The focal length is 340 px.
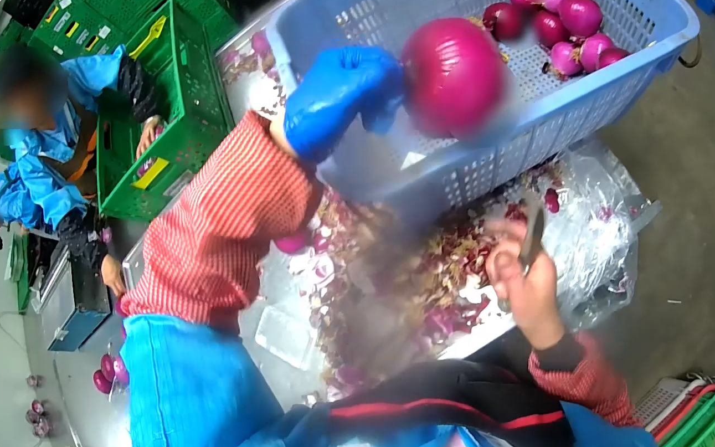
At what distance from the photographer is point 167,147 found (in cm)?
67.9

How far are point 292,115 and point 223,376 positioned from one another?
199 mm

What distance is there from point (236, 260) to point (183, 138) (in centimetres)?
53.8

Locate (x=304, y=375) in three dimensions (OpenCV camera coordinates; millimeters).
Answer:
(-110, 296, 617)

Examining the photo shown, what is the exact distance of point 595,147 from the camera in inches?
20.20

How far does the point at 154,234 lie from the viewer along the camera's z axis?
0.263 m

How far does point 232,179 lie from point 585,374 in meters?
0.384

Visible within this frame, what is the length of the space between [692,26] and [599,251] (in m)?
0.386

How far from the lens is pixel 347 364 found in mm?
587

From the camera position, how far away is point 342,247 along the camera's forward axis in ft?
2.075

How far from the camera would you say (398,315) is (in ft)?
1.770

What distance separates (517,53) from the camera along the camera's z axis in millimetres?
600

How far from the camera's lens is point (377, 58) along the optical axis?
9.00 inches

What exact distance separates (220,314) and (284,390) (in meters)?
0.400

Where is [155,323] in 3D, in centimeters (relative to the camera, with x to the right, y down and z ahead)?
(-17.9, 8.4, 25.0)

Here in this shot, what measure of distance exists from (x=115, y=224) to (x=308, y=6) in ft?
3.468

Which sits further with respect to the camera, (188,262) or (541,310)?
(541,310)

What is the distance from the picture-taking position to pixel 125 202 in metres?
0.748

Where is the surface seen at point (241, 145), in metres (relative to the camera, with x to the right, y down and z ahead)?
(-0.085, -0.056, 0.233)
